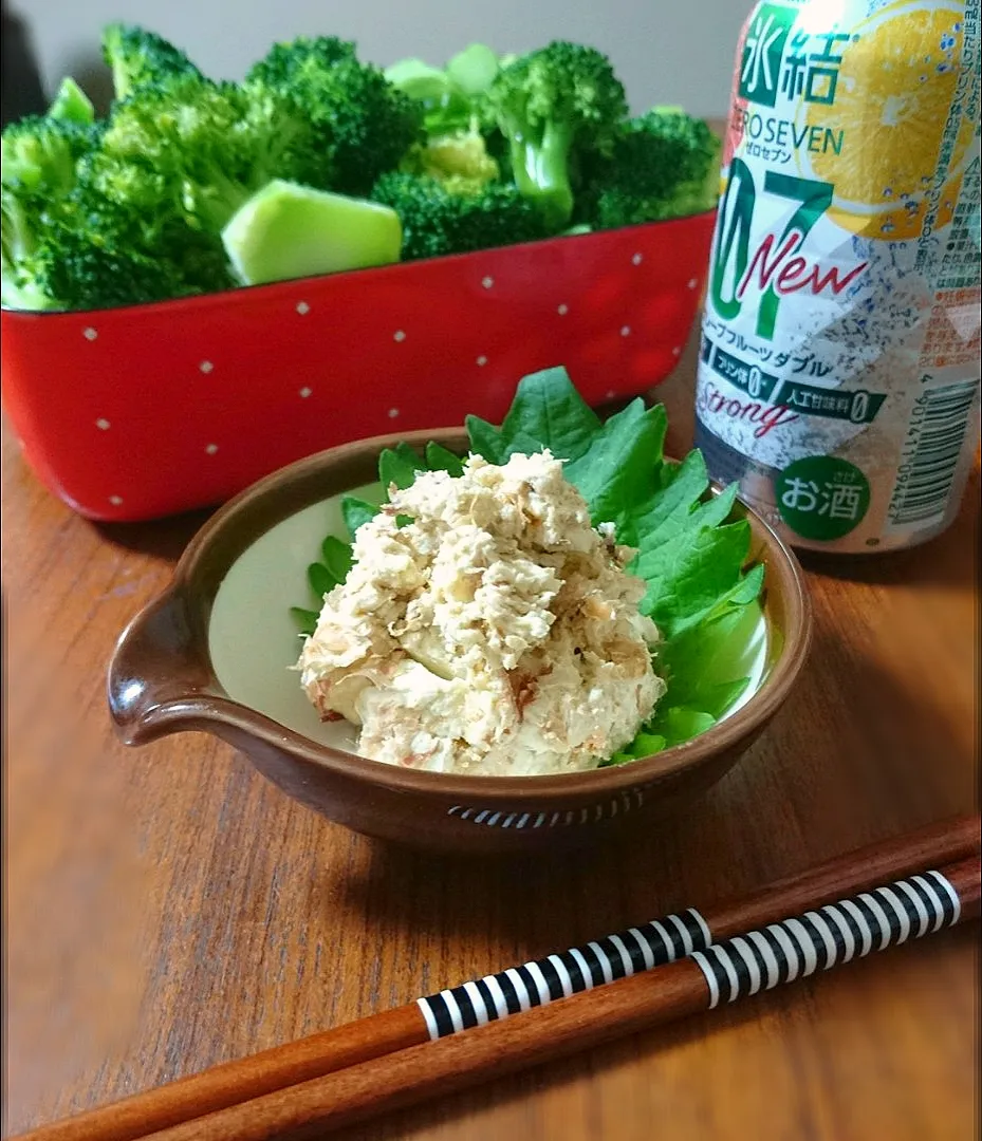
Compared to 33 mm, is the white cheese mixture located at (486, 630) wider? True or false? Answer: true
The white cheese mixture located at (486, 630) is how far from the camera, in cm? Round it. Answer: Looks like 30 cm.
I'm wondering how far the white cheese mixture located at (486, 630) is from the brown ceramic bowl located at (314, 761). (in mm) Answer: Estimated: 48 mm.
